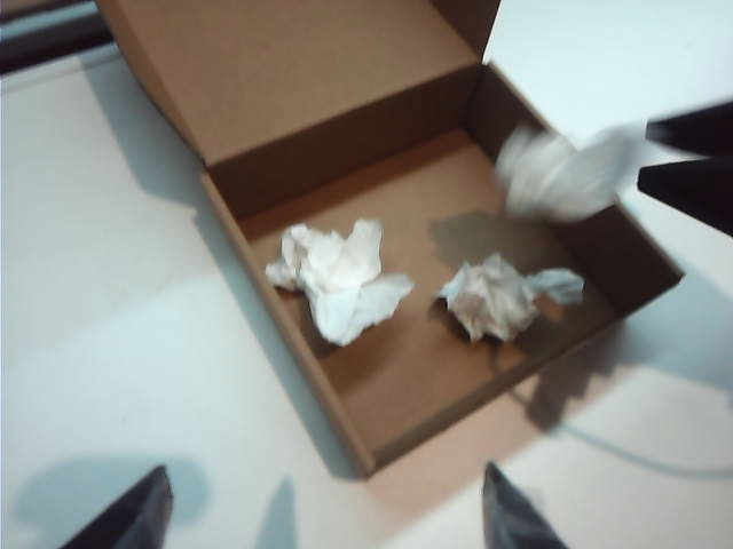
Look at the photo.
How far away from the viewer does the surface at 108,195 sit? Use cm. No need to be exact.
34 cm
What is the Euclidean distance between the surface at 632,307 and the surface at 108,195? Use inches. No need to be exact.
14 in
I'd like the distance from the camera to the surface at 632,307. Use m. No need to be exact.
0.33 m
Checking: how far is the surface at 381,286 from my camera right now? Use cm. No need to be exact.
30 cm
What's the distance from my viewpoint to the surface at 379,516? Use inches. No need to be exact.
11 in
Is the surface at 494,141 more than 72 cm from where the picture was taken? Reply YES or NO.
NO
